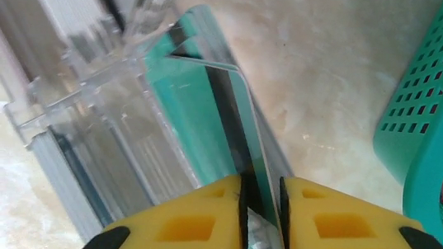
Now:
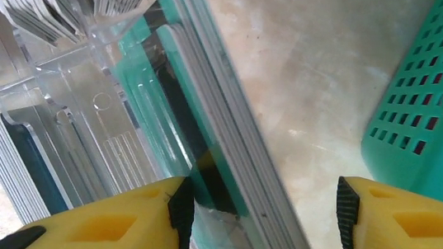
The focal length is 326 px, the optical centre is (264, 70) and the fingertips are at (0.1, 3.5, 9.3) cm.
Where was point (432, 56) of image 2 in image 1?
[433, 60]
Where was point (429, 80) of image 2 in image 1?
[431, 78]
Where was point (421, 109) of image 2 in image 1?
[425, 100]
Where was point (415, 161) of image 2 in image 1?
[421, 139]
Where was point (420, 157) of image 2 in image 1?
[424, 135]
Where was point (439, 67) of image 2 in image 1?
[439, 67]
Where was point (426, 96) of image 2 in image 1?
[429, 90]
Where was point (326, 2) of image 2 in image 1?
[341, 16]
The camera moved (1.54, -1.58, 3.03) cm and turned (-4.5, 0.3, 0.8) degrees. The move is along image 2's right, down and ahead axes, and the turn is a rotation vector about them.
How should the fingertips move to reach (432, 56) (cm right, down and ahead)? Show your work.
Match in image 1: (433, 60)
Lens distortion: small
Corrected for the turn = (433, 60) rotated by (4.5, -0.3, -0.8) degrees = (431, 32)
Parallax in y = 32 − 56 = -24 px
Pixels from centre = 32 − 70 = -38 px
Depth = (focal length × move down − pixels from centre × move ahead) ÷ parallax = (326 × (-1.58) − (-38) × 3.03) ÷ (-24) = (-515.08 − (-115.14)) ÷ (-24) = -399.94 ÷ (-24) = 16.7 cm
Right of the camera = (x − centre x) × depth ÷ focal length = (432 − 264) × 16.7 ÷ 326 = 8.6 cm
Down from the camera = (y − centre y) × depth ÷ focal length = (56 − 70) × 16.7 ÷ 326 = -0.7 cm
From the fingertips = (right, down, depth) − fingertips = (8.6, -0.7, 16.7) − (0.1, 3.5, 9.3) = (8.5, -4.2, 7.4) cm
Between the fingers? no
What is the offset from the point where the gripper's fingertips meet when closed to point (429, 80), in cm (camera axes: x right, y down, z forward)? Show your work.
Match in image 1: (431, 78)
Lens distortion: small
Corrected for the turn = (431, 78) rotated by (4.5, -0.3, -0.8) degrees = (429, 50)
Parallax in y = 50 − 80 = -30 px
Pixels from centre = 50 − 70 = -20 px
Depth = (focal length × move down − pixels from centre × move ahead) ÷ parallax = (326 × (-1.58) − (-20) × 3.03) ÷ (-30) = (-515.08 − (-60.6)) ÷ (-30) = -454.48 ÷ (-30) = 15.1 cm
Right of the camera = (x − centre x) × depth ÷ focal length = (429 − 264) × 15.1 ÷ 326 = 7.6 cm
Down from the camera = (y − centre y) × depth ÷ focal length = (80 − 70) × 15.1 ÷ 326 = 0.5 cm
From the fingertips = (right, down, depth) − fingertips = (7.6, 0.5, 15.1) − (0.1, 3.5, 9.3) = (7.5, -3.0, 5.8) cm
Between the fingers? no
